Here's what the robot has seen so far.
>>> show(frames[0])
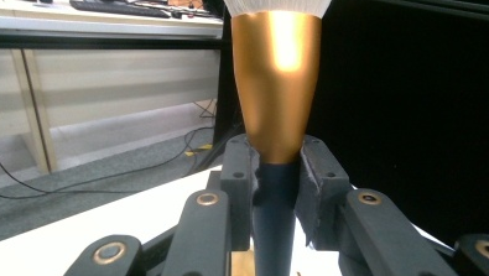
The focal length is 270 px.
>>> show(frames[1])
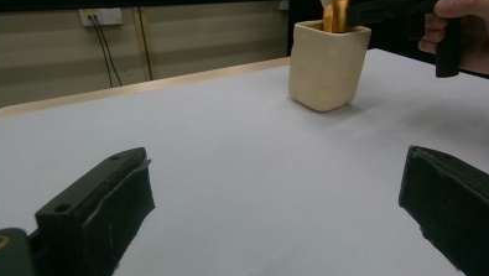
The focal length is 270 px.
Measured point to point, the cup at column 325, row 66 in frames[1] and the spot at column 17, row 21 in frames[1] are 134 cm apart.
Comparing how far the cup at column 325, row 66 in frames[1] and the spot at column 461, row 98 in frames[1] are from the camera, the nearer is the cup at column 325, row 66 in frames[1].
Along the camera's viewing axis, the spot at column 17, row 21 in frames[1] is 111 cm out.
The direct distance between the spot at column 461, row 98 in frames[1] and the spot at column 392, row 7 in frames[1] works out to 25 cm.
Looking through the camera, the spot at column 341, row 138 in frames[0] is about 93 cm away.
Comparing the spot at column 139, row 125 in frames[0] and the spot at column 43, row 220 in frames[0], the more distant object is the spot at column 139, row 125 in frames[0].
